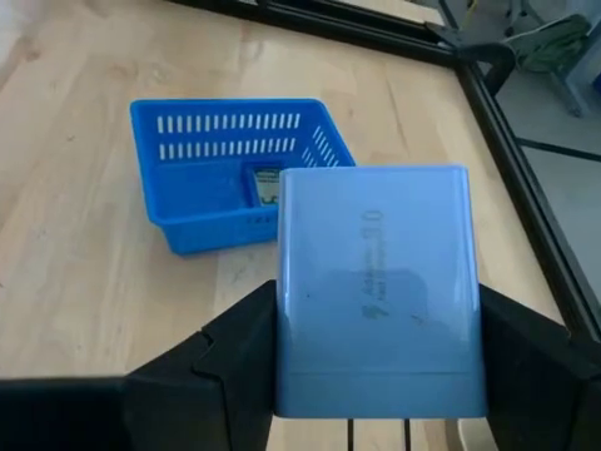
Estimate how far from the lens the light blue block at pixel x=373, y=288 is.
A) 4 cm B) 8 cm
B)
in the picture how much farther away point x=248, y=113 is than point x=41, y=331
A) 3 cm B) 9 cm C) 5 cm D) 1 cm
B)
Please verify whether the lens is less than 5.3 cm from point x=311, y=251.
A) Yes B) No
B)
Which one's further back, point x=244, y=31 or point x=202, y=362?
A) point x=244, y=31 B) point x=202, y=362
A)
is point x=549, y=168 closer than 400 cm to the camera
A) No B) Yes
B)
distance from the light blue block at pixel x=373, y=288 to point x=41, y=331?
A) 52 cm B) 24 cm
B)
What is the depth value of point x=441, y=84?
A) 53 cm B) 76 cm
A)
